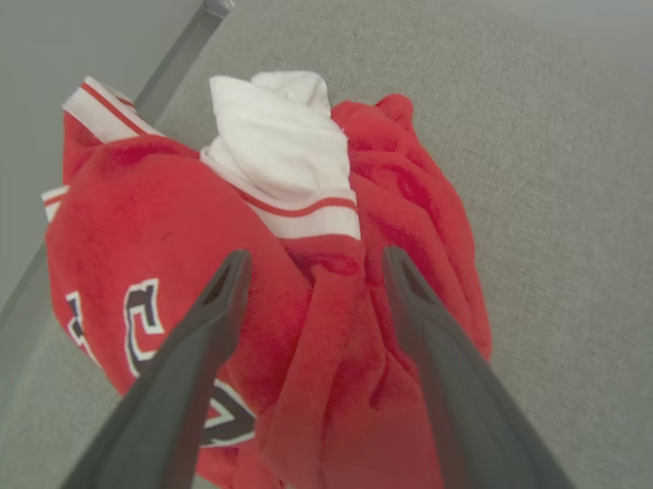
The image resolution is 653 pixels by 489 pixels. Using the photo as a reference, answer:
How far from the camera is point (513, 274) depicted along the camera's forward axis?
7.08 inches

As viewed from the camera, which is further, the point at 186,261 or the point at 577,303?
the point at 577,303

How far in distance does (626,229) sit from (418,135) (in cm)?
13.5

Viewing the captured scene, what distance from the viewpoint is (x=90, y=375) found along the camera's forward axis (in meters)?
0.185

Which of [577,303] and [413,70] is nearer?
[577,303]

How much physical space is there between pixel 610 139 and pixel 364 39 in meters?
0.179

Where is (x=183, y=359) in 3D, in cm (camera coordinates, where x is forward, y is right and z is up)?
(6.9, -2.9, -2.4)

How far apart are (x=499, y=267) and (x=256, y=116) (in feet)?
0.490

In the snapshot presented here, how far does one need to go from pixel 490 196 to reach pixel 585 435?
0.437 ft

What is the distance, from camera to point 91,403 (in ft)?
0.594

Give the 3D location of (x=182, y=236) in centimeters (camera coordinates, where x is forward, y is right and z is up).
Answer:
(12.5, -5.4, 0.3)

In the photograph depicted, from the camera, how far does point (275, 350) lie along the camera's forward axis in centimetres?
11.2

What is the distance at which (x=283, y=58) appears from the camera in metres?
0.224

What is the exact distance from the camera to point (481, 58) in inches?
8.78

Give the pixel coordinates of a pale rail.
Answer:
(177, 53)

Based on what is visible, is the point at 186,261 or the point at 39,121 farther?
the point at 39,121

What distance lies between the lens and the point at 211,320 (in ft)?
0.254

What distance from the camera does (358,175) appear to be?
15.7 cm
